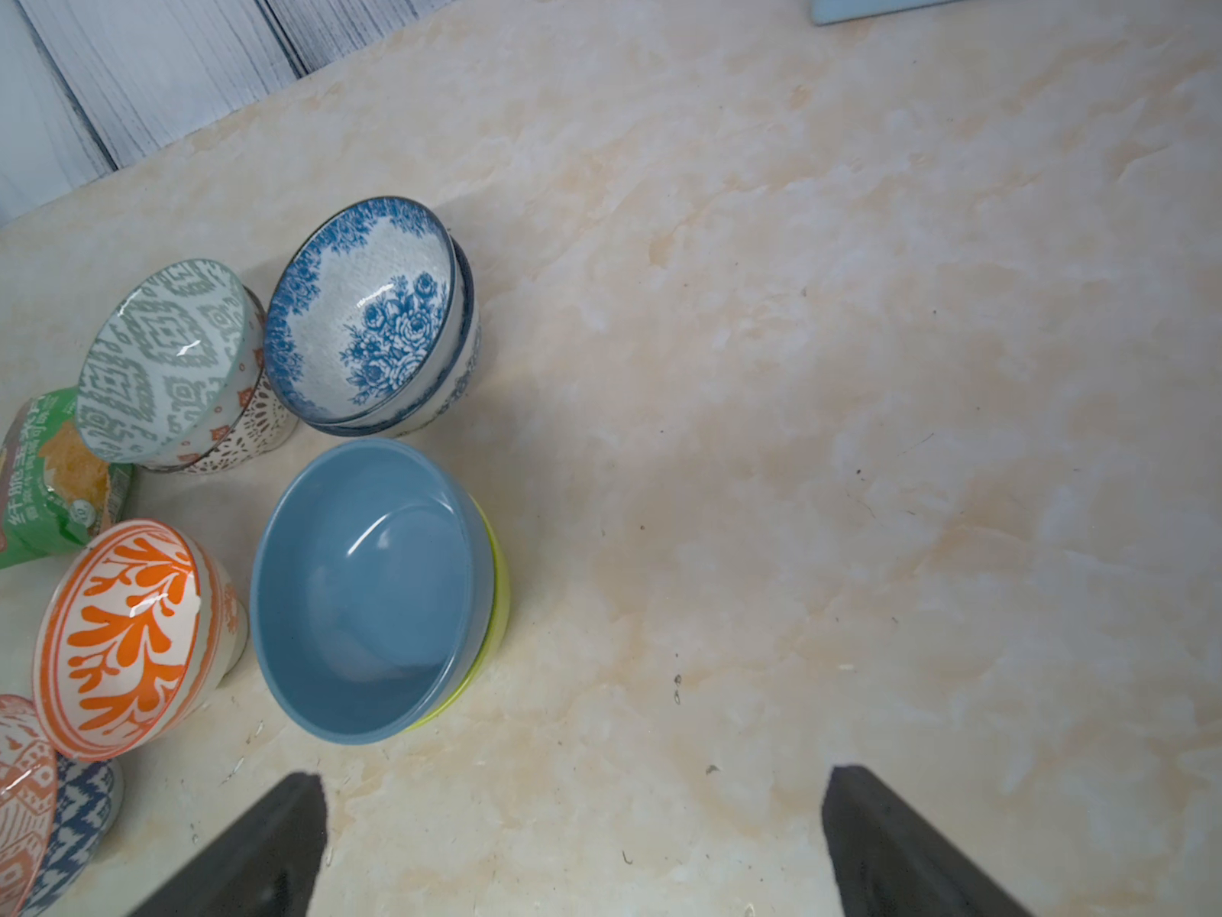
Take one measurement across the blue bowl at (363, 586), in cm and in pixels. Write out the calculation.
Physical span ≈ 11.2 cm
Opposite edges: (278, 705), (461, 487)
Span in the image = √((461 - 278)² + (705 - 487)²) = 285 px
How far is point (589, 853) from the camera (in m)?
0.225
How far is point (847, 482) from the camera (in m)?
0.232
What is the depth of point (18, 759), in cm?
30.2
